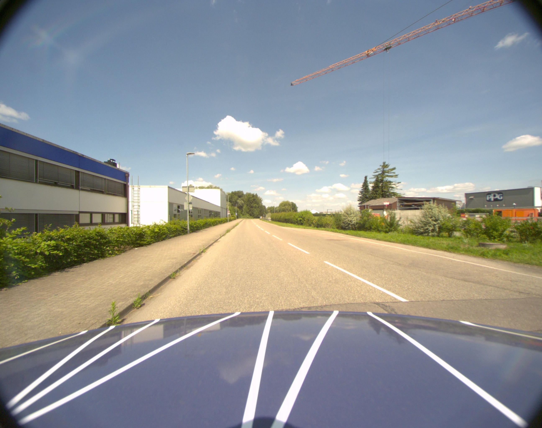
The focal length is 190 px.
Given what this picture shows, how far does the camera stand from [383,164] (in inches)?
2526

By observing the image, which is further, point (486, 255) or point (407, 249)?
point (407, 249)

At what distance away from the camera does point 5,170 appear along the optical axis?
32.9 ft

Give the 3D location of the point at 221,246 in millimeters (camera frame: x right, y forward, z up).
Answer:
(-2865, 10715, -1728)

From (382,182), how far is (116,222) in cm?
6897

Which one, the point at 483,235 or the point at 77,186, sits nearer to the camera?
the point at 483,235

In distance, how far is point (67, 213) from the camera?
1197 cm

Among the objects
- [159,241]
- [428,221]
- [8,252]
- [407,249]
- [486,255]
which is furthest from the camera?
[428,221]

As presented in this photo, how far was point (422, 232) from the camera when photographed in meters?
13.7

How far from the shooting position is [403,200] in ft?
120

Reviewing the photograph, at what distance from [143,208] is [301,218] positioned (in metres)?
20.5

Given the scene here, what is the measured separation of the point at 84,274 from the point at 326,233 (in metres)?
17.6

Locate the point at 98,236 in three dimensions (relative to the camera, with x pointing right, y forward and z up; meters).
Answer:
(-5.75, 6.29, -0.67)

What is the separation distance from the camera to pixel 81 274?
5147mm

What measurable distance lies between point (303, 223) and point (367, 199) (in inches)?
1593

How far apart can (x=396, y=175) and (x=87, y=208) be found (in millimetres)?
72635

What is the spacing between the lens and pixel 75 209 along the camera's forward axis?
1241 centimetres

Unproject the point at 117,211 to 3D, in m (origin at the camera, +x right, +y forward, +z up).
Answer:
(-13.32, 16.42, 0.37)

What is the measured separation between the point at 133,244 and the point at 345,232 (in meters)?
17.3

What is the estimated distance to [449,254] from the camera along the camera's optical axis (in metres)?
8.46

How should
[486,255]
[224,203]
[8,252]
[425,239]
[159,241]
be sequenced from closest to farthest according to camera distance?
[8,252], [486,255], [159,241], [425,239], [224,203]

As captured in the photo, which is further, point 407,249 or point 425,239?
point 425,239

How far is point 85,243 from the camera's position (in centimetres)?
590
